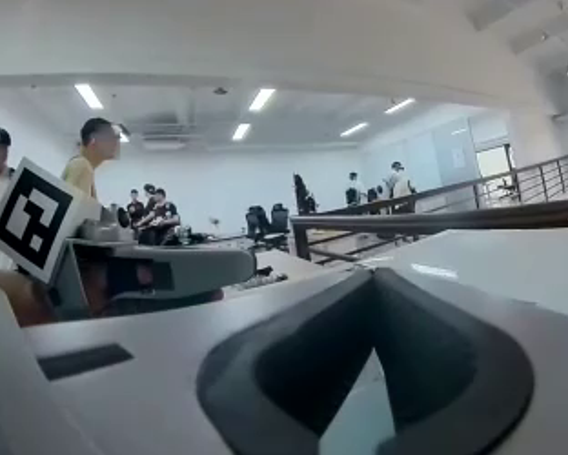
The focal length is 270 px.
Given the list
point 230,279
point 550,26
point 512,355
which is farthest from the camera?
point 550,26

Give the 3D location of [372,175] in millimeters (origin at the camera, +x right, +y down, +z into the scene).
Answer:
(1595, -911, 4841)

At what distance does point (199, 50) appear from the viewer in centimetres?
194.4

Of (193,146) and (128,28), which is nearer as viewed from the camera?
(128,28)

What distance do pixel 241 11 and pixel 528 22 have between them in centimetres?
452.8

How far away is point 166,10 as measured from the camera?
1.824m

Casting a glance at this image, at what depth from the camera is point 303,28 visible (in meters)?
2.158

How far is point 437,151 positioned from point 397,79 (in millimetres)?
2243

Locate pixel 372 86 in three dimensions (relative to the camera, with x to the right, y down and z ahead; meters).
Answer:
(0.848, -1.410, 2.425)

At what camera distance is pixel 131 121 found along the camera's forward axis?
5.097 metres

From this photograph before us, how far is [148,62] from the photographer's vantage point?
6.067 feet

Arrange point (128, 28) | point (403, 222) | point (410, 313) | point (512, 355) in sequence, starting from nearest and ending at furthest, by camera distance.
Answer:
1. point (512, 355)
2. point (410, 313)
3. point (403, 222)
4. point (128, 28)

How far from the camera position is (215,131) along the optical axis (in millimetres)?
5121

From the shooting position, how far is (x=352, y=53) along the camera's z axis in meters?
2.323

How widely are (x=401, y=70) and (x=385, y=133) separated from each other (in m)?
2.274

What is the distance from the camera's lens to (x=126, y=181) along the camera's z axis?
5.379 m

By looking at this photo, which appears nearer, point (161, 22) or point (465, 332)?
point (465, 332)

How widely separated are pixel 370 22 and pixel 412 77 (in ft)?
2.695

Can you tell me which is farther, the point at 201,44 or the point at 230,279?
the point at 201,44

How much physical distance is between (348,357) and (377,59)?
10.075ft

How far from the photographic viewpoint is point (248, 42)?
80.35 inches

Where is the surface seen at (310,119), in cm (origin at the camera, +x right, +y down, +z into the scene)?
(42.2, -196.8, 483.7)
